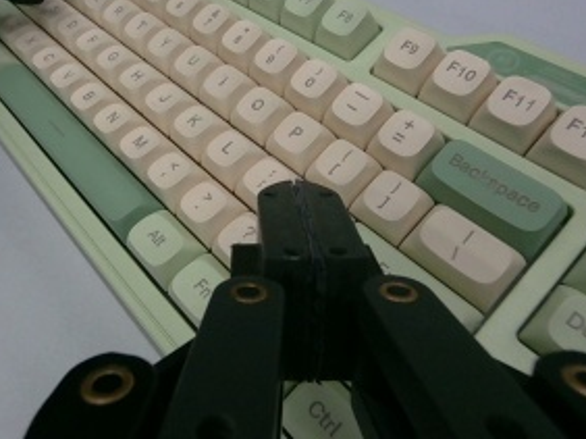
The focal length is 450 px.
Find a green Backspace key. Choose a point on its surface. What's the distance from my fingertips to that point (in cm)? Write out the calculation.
Where the fingertips would meet: pixel (290, 215), depth ~ 11.2 cm
Green Backspace key: pixel (493, 190), depth ~ 12.2 cm
Ahead = object depth - fingertip depth = 12.2 - 11.2 = 1.0 cm
Right of the fingertips ~ 5.6 cm
Down from the fingertips ~ -0.6 cm
Distance = sqrt(ahead**2 + right**2 + down**2) = sqrt(1.0**2 + 5.6**2 + (-0.6)**2) = 5.7 cm
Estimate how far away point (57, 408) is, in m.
0.052
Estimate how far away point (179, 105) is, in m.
0.169
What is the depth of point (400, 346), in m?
0.057
